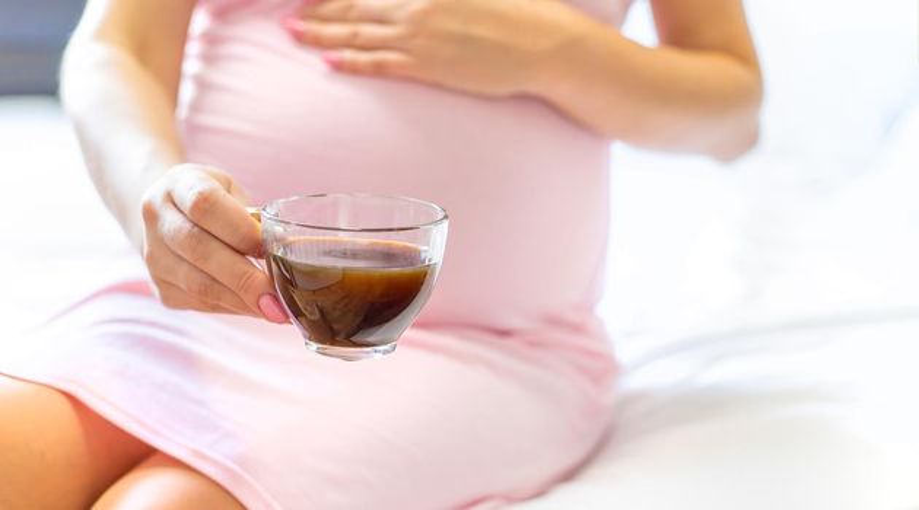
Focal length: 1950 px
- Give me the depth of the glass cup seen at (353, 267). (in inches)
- Maybe 36.0 in.
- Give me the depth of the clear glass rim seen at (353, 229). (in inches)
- Maybe 35.9 in.
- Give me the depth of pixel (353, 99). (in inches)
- Maybe 45.3 in.
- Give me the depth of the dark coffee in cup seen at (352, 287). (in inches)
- Maybe 36.2 in.
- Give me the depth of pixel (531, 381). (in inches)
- Maybe 45.5 in.
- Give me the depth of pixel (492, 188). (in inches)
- Maybe 45.1 in.
